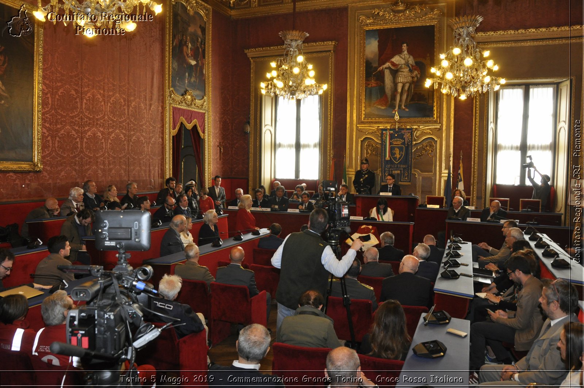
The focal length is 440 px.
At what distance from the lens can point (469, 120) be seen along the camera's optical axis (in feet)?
42.1

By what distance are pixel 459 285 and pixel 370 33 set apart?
35.0 feet

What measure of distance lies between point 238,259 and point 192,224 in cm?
345

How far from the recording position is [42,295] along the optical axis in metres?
4.00

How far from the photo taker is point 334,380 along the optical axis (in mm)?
2340

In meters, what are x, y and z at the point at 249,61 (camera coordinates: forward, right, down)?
(14.77, -1.43, -4.50)

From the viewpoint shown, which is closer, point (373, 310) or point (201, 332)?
point (201, 332)

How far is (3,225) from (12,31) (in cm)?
339

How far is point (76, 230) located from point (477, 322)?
5536 mm

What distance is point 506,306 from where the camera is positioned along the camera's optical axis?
4488mm

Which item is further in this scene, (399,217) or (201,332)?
(399,217)

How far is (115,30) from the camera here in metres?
9.91

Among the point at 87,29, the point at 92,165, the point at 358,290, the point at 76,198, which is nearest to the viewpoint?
the point at 358,290

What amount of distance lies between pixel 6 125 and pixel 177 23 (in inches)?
231

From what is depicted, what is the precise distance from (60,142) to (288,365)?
7.74 m

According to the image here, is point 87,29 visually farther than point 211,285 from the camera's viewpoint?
Yes

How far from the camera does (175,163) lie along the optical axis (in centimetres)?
1228

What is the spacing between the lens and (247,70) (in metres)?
14.8

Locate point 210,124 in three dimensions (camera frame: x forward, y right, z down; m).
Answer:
(13.73, -2.57, -2.18)

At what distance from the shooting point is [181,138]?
1256 cm

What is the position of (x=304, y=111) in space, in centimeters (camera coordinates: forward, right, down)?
(1474, 43, -279)

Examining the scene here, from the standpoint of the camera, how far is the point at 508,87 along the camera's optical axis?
13.3m

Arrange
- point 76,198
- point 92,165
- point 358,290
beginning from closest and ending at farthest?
point 358,290 → point 76,198 → point 92,165
